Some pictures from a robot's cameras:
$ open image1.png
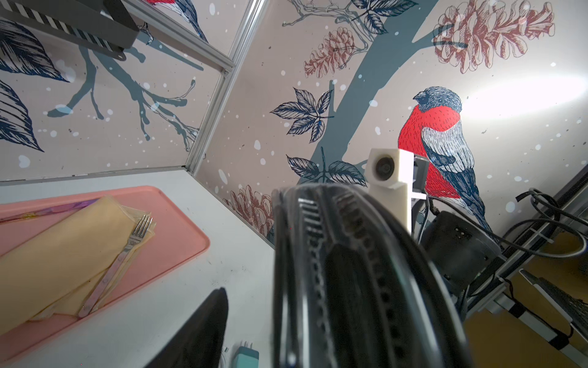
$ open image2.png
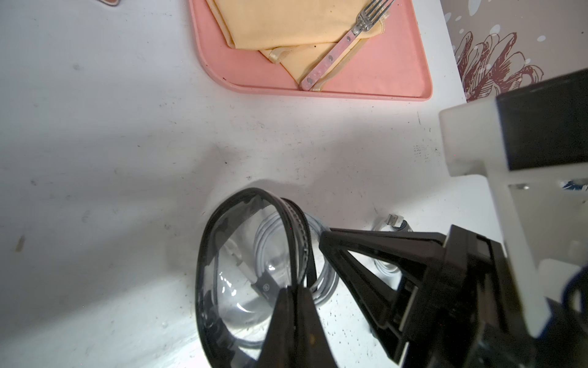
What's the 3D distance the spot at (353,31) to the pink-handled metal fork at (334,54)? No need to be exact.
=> ~60 millimeters
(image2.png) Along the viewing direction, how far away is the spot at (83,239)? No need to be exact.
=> ~127 millimeters
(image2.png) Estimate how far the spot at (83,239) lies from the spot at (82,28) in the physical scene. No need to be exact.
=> ~134 millimeters
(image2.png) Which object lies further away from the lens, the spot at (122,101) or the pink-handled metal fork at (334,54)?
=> the pink-handled metal fork at (334,54)
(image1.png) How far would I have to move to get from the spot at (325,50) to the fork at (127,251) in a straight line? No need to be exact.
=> ~716 millimeters
